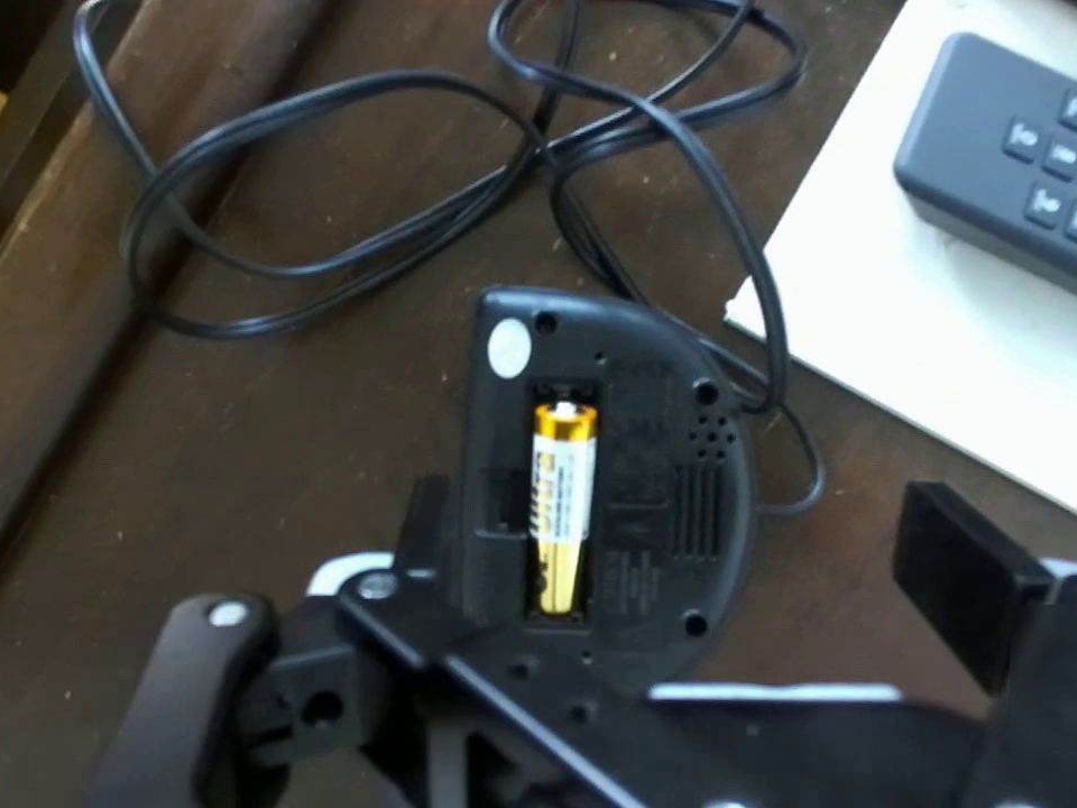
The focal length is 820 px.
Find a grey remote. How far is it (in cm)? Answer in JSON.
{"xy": [1073, 192], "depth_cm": 18.4}
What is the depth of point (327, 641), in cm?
11.1
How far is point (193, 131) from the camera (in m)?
0.225
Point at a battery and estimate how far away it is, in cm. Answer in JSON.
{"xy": [564, 504], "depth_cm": 18.9}
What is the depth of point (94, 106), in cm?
21.2
